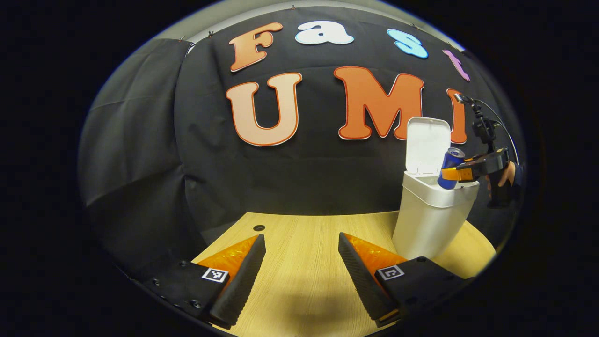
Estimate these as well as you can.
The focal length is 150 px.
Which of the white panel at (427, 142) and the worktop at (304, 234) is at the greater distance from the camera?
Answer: The worktop.
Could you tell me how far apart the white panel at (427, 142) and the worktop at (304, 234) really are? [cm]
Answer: About 59.6 centimetres.
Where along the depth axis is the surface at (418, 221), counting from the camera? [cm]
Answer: About 27.5 centimetres.
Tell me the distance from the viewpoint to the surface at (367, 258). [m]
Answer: About 0.086 metres.
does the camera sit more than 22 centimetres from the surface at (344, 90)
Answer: Yes.
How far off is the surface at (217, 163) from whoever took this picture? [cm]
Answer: About 57.8 centimetres.
